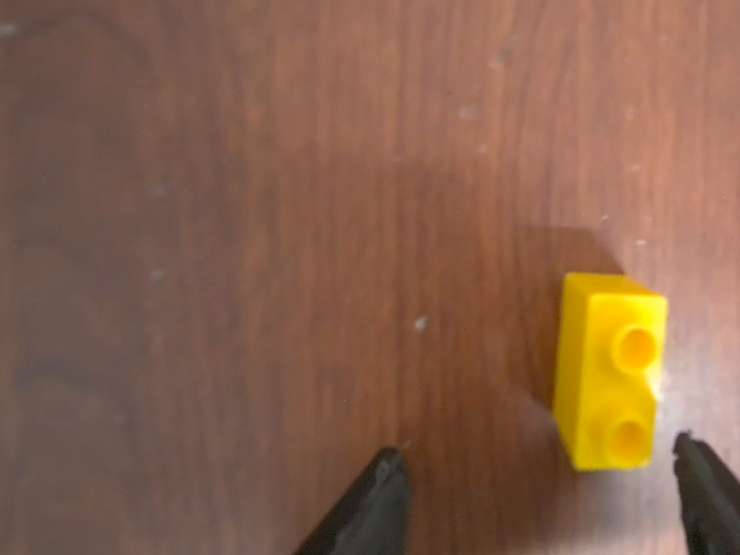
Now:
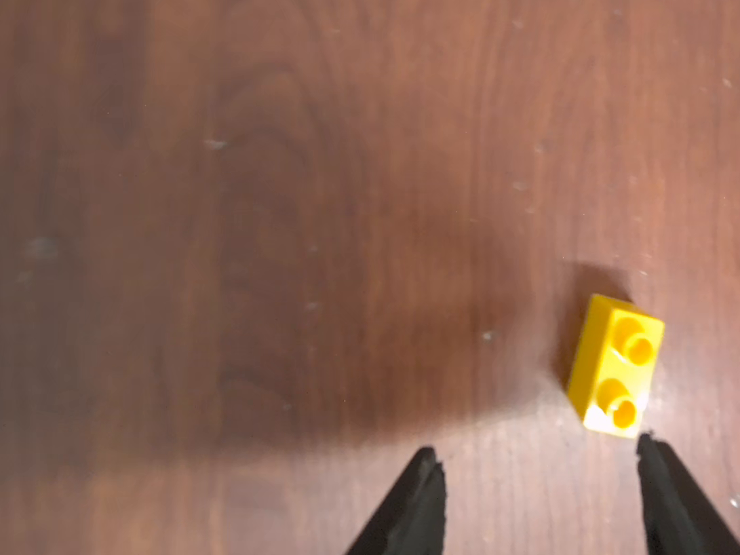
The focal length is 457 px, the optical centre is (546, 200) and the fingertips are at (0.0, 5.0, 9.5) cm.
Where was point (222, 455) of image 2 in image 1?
[23, 486]
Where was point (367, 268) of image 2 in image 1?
[242, 222]
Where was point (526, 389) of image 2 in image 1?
[475, 400]
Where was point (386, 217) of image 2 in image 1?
[270, 150]
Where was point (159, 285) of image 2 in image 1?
out of view
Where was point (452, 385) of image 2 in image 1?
[369, 392]
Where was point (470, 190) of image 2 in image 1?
[395, 116]
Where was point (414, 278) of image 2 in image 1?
[313, 239]
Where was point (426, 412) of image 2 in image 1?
[330, 428]
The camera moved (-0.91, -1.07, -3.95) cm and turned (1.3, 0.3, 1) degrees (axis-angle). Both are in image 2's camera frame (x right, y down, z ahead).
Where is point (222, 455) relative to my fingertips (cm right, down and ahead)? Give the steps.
Match in image 1: (23, 486)
Lens distortion: small
Without the rotation = (23, 486) rotated by (-1.3, -0.3, -1) degrees = (15, 512)
Disparity in x = 15 - 222 = -207 px
Pixels from centre = 15 - 546 = -531 px
Depth = (focal length × move right - pixels from centre × move ahead) / disparity = (457 × (-0.91) - (-531) × (-3.95)) / (-207) = (-415.87 - 2097.45) / (-207) = -2513.32 / (-207) = 12.1 cm
Right of the camera ≈ -8.6 cm
Down from the camera ≈ 6.3 cm
Offset = (right, down, depth) - fingertips = (-8.6, 6.3, 12.1) - (0.0, 5.0, 9.5) = (-8.6, 1.3, 2.6) cm
Between the fingers? no
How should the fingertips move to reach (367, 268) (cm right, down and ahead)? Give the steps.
Match in image 1: (242, 222)
Lens distortion: small
Without the rotation = (242, 222) rotated by (-1.3, -0.3, -1) degrees = (239, 238)
Disparity in x = 239 - 367 = -128 px
Pixels from centre = 239 - 546 = -307 px
Depth = (focal length × move right - pixels from centre × move ahead) / disparity = (457 × (-0.91) - (-307) × (-3.95)) / (-128) = (-415.87 - 1212.65) / (-128) = -1628.52 / (-128) = 12.7 cm
Right of the camera = (x - centre x) × depth / focal length = (367 - 546) × 12.7 / 457 = -5.0 cm
Down from the camera = (y - centre y) × depth / focal length = (268 - 200) × 12.7 / 457 = 1.9 cm
Offset = (right, down, depth) - fingertips = (-5.0, 1.9, 12.7) - (0.0, 5.0, 9.5) = (-5.0, -3.1, 3.2) cm
Between the fingers? no
